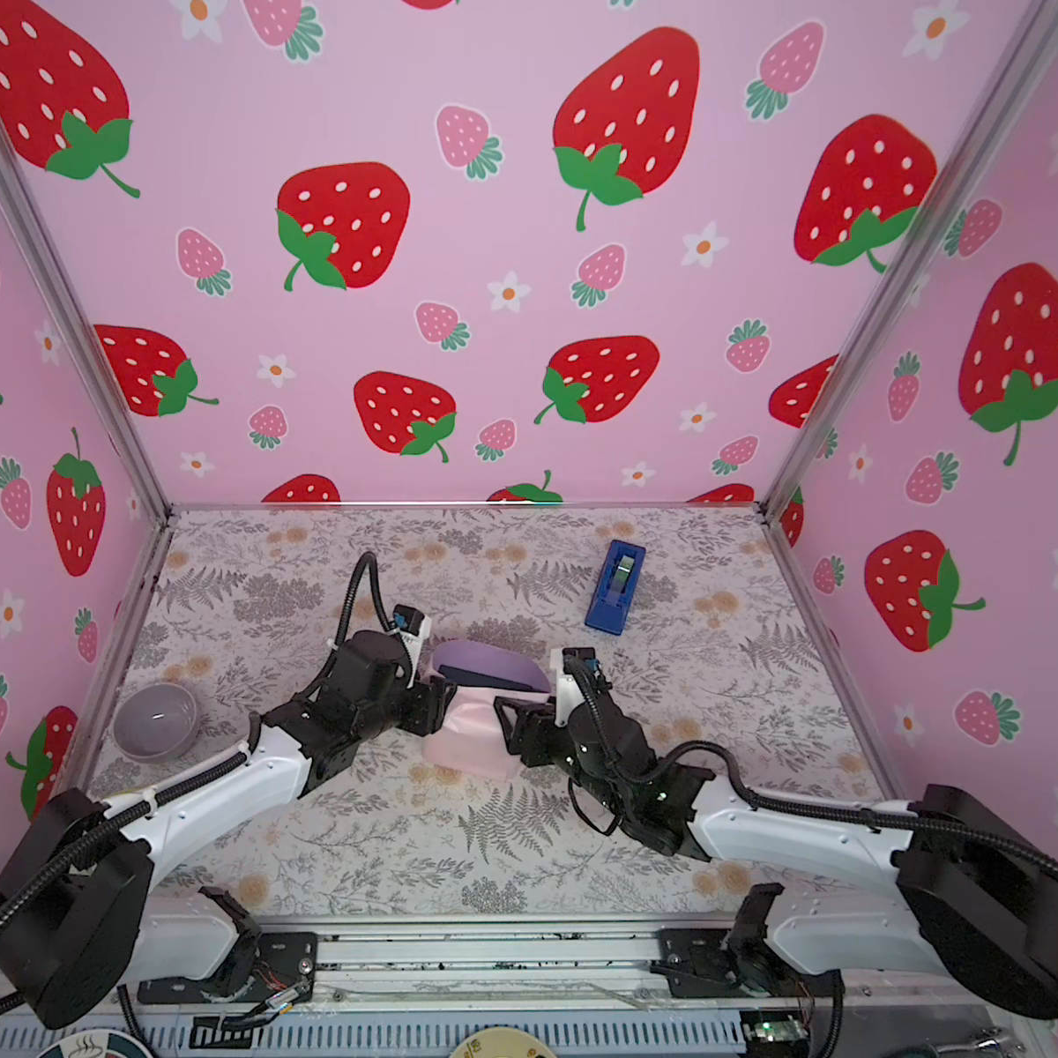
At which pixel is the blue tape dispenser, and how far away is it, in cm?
(614, 589), 104.5 cm
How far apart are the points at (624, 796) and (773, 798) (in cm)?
16.0
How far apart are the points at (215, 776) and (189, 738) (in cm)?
40.8
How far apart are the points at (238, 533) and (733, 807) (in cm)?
93.6
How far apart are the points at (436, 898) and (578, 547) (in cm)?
64.5
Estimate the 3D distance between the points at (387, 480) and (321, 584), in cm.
25.1
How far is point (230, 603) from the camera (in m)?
1.099
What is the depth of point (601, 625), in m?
1.051
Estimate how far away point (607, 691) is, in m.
0.733
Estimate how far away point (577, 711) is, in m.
0.667
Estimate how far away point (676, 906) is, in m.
0.800
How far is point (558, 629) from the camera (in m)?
1.066
